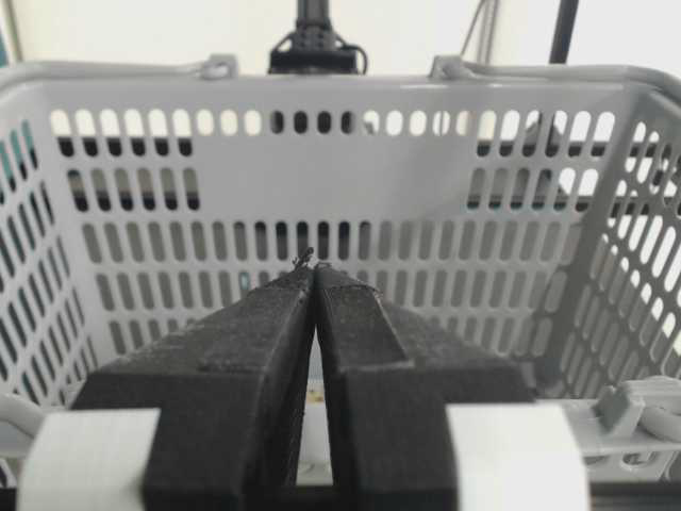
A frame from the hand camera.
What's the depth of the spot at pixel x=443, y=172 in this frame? 0.484 metres.
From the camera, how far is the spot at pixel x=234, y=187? 0.482 metres.
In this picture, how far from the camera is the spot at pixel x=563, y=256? 0.532 metres.
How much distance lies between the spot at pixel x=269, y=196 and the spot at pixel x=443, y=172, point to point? 0.125 metres.
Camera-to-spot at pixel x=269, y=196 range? 0.487 metres.
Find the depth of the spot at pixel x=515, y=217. 0.508 metres.
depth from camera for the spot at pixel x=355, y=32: 1.183 metres.
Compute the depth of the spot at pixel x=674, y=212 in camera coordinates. 0.409 metres.
